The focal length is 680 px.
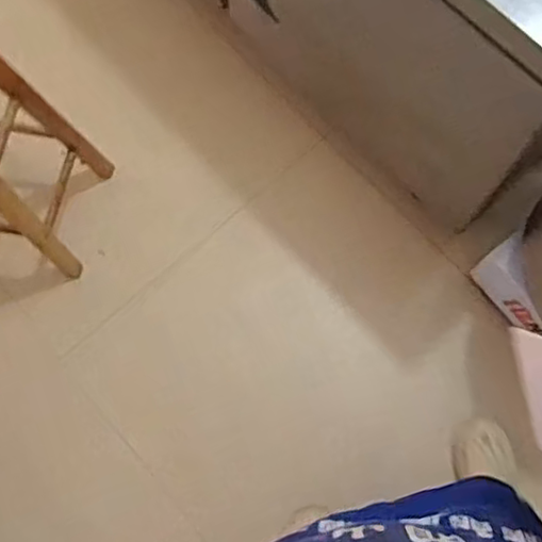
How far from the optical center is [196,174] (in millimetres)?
1617

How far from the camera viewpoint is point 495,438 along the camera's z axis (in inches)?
54.90

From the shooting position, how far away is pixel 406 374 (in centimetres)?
154.7

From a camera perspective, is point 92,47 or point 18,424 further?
point 92,47

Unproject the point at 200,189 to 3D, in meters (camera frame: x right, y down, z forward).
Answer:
(-0.168, -0.198, 1.619)

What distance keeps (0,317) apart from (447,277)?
1015mm

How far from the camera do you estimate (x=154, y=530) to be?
4.758ft

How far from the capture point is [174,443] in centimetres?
151.9

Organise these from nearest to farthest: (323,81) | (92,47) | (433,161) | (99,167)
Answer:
(433,161) < (323,81) < (99,167) < (92,47)

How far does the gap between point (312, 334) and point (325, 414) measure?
181 millimetres

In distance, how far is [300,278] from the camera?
160.9cm

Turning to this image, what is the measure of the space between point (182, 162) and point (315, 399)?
637 mm

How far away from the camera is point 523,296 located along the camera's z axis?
1.332m

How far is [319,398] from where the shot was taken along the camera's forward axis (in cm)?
156.3

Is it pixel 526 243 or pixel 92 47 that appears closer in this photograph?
pixel 526 243

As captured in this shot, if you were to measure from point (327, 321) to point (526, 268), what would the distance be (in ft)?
1.575

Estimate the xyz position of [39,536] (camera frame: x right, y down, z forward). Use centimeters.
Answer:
(-47.2, 53.9, 144.6)

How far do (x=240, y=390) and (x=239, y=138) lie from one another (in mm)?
587

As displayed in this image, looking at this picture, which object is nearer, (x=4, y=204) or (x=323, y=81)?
(x=4, y=204)

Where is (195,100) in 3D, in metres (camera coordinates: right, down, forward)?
(-0.185, -0.419, 1.643)

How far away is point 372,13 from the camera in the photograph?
106.5 cm

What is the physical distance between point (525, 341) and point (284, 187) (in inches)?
37.74

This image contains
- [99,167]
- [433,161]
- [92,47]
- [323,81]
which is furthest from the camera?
[92,47]
